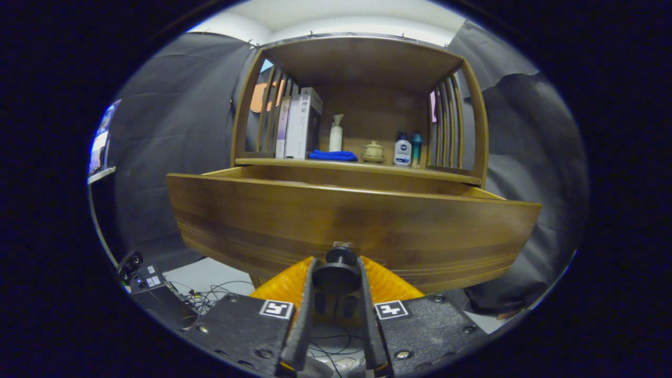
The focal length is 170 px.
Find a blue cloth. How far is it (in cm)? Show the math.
Position in the image: (342, 155)
Edges: (309, 154), (356, 156)
Size in the image = √((356 − 309)² + (156 − 154)²) = 47 px
Real size ≈ 14.2 cm
Depth = focal length × real size / size in the image = 170 × 14.2 / 47 = 51.4 cm
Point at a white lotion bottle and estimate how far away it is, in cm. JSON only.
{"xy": [337, 129], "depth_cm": 57.6}
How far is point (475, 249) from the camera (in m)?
0.135
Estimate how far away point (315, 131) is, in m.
0.563
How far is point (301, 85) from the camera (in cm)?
56.5
